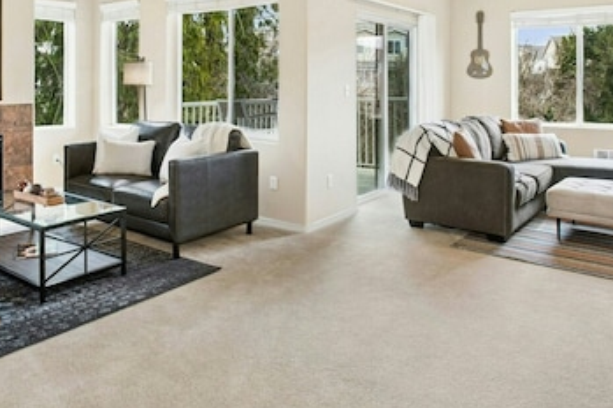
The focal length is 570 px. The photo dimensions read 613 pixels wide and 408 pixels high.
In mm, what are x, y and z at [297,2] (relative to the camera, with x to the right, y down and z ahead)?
(-76, -1708, 4708)

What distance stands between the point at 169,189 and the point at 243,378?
1874mm

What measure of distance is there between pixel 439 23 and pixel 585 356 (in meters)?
5.35

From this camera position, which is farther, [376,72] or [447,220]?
[376,72]

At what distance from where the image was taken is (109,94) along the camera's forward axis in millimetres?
6543

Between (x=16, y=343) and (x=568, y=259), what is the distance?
366 cm

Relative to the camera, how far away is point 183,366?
2.60 meters

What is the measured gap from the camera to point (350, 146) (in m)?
5.56

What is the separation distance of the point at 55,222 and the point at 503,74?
19.6 feet

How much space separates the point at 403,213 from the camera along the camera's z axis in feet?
18.6

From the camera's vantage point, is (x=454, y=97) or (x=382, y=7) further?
(x=454, y=97)

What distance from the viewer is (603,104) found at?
6966 mm

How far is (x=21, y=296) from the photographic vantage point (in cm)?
329

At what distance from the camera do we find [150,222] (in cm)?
423

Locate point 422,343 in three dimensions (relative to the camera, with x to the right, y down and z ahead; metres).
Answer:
(0.55, 0.66, 2.93)

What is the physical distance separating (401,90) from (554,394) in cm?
494

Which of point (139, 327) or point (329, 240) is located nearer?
point (139, 327)

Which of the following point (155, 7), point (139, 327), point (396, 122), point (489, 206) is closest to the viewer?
point (139, 327)

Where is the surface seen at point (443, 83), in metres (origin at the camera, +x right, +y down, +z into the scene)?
(1.78, -1.60, 7.57)

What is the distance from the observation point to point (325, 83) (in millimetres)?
5049

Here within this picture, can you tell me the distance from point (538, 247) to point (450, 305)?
5.13 feet

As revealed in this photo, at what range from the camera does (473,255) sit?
443 cm

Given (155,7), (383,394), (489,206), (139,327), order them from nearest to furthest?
(383,394), (139,327), (489,206), (155,7)
